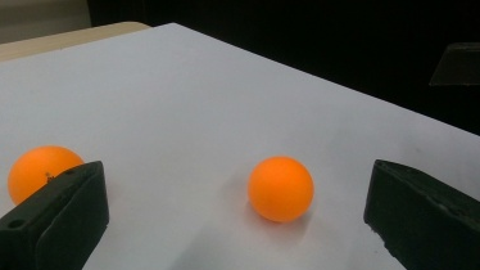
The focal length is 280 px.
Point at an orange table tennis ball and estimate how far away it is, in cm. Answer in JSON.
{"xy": [280, 185], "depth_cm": 15.7}
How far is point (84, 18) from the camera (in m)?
1.472
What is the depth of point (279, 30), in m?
0.789
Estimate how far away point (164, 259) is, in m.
0.152
